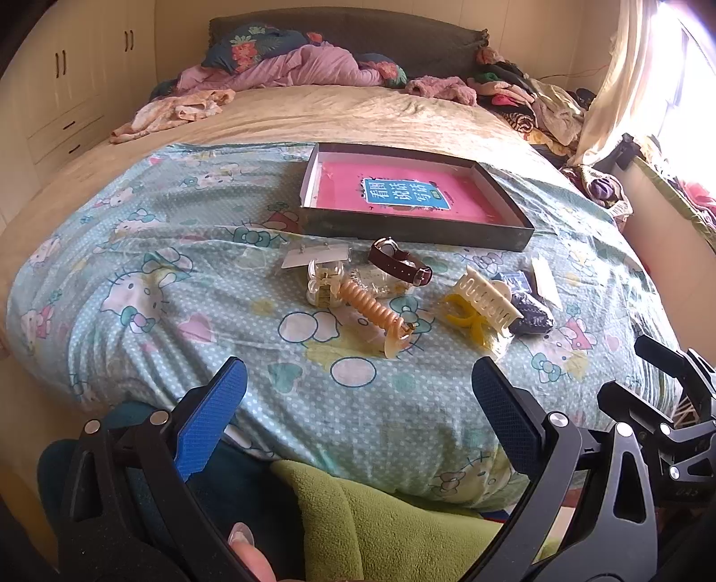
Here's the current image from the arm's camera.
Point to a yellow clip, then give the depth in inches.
column 465, row 321, 9.6 inches
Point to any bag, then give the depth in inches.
column 532, row 310, 9.6 inches
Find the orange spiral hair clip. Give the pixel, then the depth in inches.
column 373, row 310, 9.0 inches
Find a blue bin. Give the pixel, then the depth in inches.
No blue bin in this image.
